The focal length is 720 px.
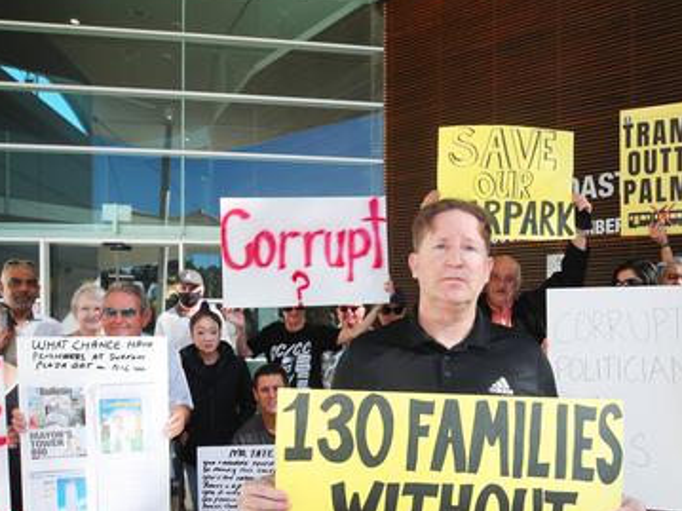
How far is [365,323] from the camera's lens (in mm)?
4149

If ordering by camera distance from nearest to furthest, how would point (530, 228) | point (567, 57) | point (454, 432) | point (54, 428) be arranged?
point (454, 432) < point (54, 428) < point (530, 228) < point (567, 57)

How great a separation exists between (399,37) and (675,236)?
481cm

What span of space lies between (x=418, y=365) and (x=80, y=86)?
978 centimetres

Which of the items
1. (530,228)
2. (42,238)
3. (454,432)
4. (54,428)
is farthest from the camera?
(42,238)

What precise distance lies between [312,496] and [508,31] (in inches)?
309

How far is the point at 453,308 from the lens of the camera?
5.83ft

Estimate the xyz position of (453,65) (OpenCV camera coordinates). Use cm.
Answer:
(145, -244, 915)

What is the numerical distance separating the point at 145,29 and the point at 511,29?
5.41 m

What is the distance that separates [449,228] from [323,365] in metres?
2.96

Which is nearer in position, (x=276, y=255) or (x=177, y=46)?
(x=276, y=255)

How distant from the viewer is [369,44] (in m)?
10.4

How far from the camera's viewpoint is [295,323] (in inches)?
188

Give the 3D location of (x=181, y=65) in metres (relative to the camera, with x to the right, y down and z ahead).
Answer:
(-2.25, -2.72, 10.66)

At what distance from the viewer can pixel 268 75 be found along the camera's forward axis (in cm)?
1069

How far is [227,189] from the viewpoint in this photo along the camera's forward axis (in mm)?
10408

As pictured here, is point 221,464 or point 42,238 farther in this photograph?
point 42,238

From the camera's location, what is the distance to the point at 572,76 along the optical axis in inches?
311

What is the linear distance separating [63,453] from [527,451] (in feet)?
7.01

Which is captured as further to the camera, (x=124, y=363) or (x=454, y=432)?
(x=124, y=363)

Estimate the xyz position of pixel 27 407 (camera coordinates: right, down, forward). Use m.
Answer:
(-1.25, 0.62, 3.07)

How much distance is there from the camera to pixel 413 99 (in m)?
9.66

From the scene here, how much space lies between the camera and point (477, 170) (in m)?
4.24
